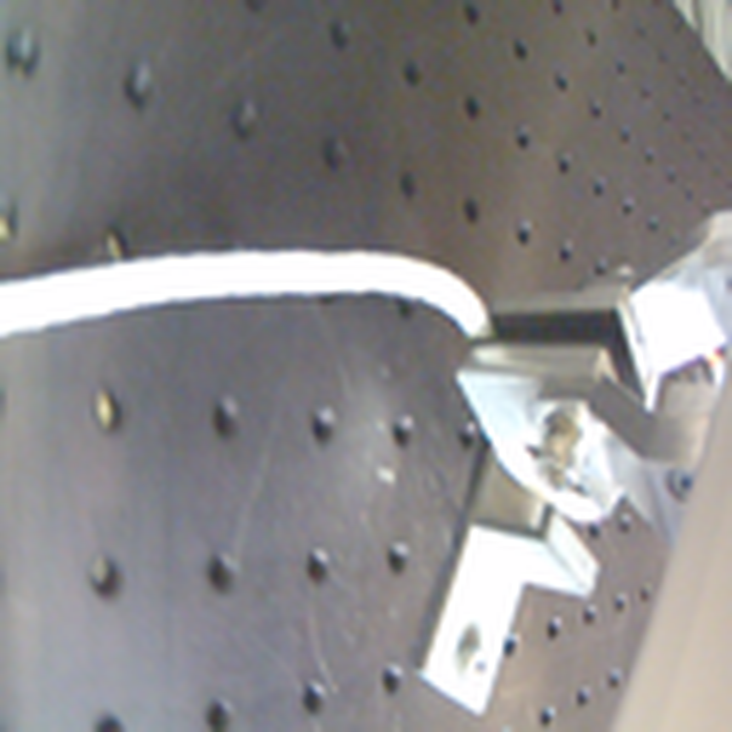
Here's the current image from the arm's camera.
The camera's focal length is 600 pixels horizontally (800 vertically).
Between pixel 506,551 and pixel 351,506, what's closest to the camera? pixel 351,506
Say the depth of pixel 671,48. 288 millimetres
How far does the camera sit from pixel 528,694? 188 millimetres
Find the depth of pixel 334,243. 144 millimetres
How far into the scene is pixel 654,94, counting from the camera? 267 millimetres
In the actual world, pixel 506,551 is how far from pixel 528,694? 50 millimetres
